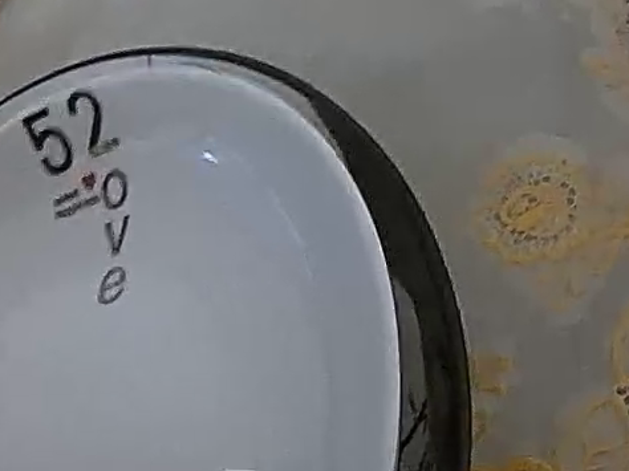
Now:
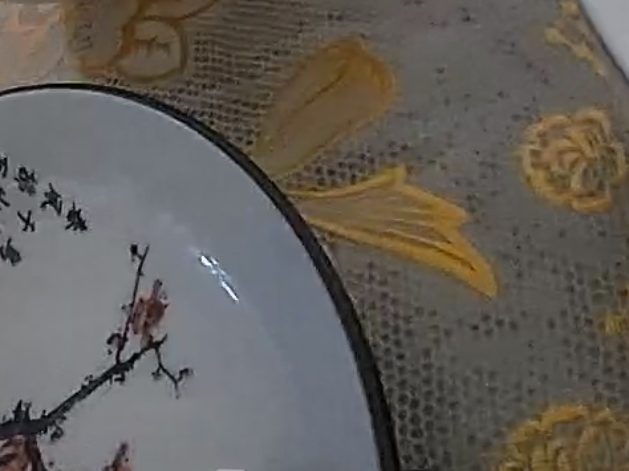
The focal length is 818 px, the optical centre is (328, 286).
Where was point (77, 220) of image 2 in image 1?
out of view
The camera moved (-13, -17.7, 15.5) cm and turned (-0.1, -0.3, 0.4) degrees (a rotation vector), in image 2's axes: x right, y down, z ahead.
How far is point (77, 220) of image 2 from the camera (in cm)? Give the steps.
In image 1: out of view, so can't triangulate
Depth ≈ 15.9 cm
